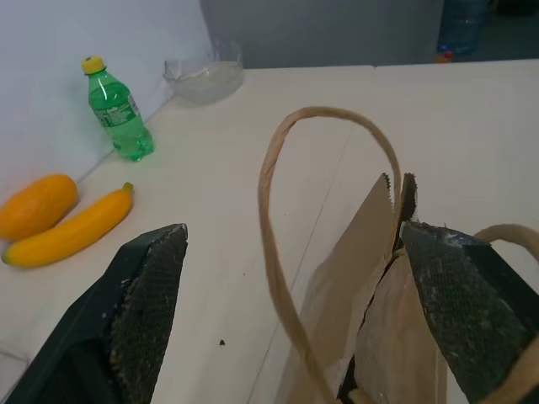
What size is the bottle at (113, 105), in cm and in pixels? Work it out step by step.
Real size ≈ 16.5 cm
Endpoints: (89, 56), (140, 159)
Size in the image = sqrt((140 - 89)^2 + (159 - 56)^2) = 115 px
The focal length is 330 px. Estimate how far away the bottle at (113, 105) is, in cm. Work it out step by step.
Depth = focal length * real size / size in the image = 330 * 16.5 / 115 = 47.3 cm
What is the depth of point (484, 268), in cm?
6.9
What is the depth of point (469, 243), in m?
0.076
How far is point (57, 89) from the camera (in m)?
0.487
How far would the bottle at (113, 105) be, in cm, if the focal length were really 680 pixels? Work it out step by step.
Depth = focal length * real size / size in the image = 680 * 16.5 / 115 = 97.6 cm
